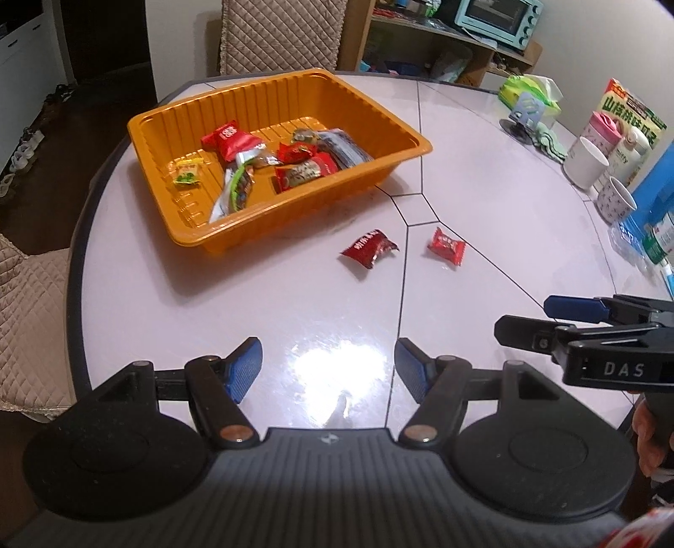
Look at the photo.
Measure the straight-line distance from the red packet at column 225, row 137 to the long silver-green wrapper at column 234, row 192. Give it in meters. Answer: 0.11 meters
Estimate how far the grey striped packet at column 341, row 145 lies from the red-and-brown packet at column 305, row 170 in the physical scene. Give it in meters. Answer: 0.07 meters
Tell me if the long silver-green wrapper at column 234, row 192 is farther away than the grey striped packet at column 341, row 145. Answer: no
What's the distance between the table at column 484, row 202 and the small yellow-green candy at column 185, row 173, in meters? Answer: 0.37 meters
Report the depth value at the spot at column 77, row 302. Give it in meters. Answer: 0.22 meters
What is the distance between the camera and the red-and-brown packet at column 305, row 170, in meters? Answer: 0.30 meters
